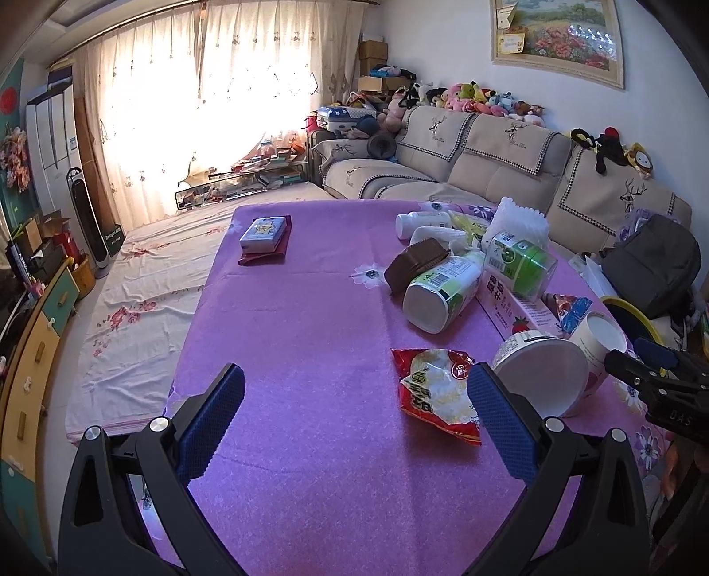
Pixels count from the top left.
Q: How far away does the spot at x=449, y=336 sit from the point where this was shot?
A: 27.0 centimeters, roughly.
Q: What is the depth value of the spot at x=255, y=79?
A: Depth: 188.8 centimeters.
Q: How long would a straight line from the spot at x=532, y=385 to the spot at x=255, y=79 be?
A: About 291.0 centimeters, straight-line.
